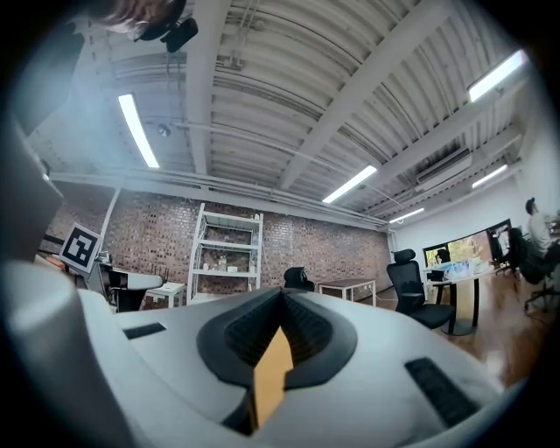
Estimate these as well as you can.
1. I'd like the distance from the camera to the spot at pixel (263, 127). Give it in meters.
Somewhere near 1.6 m.
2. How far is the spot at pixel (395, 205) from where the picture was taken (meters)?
I'd estimate 3.0 m.
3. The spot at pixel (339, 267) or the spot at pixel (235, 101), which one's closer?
The spot at pixel (235, 101) is closest.
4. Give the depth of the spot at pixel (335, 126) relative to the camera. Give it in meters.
Roughly 1.3 m.
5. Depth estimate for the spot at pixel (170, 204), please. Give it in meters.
The spot at pixel (170, 204) sits about 2.1 m away.
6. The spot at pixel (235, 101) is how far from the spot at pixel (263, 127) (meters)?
It comes to 0.5 m.
